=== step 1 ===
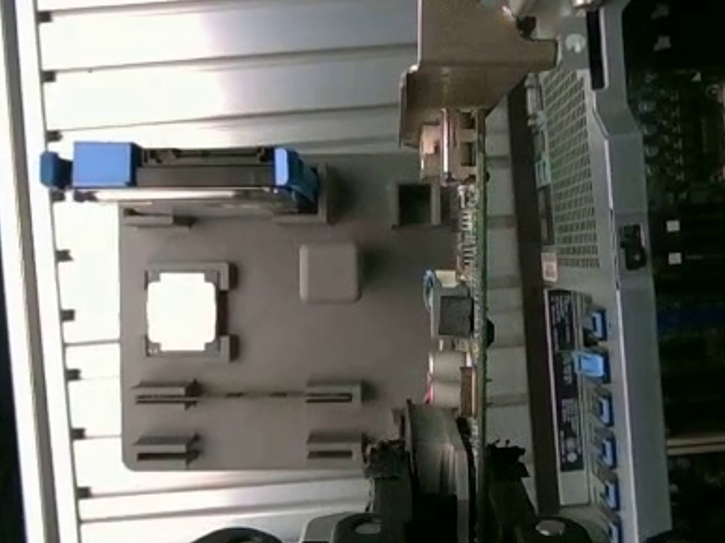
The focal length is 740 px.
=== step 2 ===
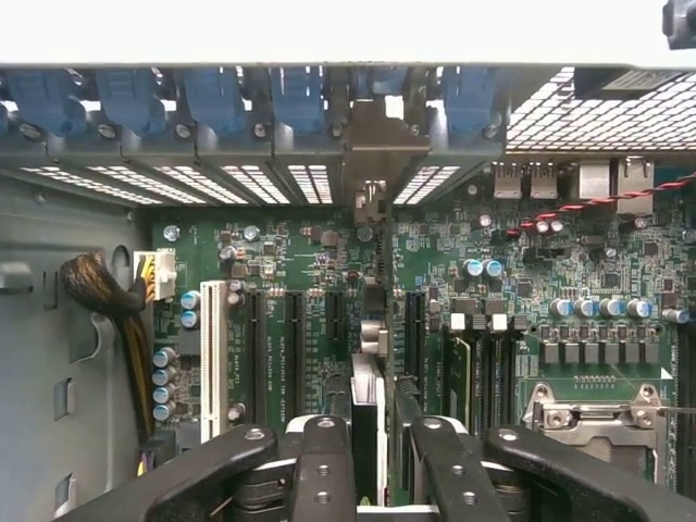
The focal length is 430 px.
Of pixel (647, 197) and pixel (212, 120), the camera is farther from pixel (647, 197).
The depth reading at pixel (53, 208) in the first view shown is 0.50m.
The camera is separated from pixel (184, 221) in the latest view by 0.22m.
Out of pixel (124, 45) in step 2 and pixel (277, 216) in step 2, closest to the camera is pixel (124, 45) in step 2.
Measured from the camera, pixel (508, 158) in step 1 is 0.49m away.
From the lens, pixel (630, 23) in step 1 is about 0.46m away.
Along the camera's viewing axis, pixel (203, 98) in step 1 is 0.50m out.
